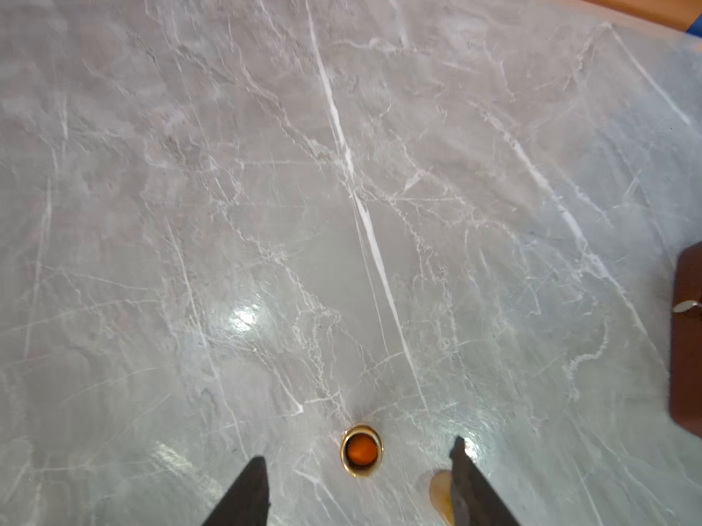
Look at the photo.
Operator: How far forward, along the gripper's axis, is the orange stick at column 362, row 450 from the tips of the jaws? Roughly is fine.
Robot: Roughly 3 centimetres ahead of the tips.
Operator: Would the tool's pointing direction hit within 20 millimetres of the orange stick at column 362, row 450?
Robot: no
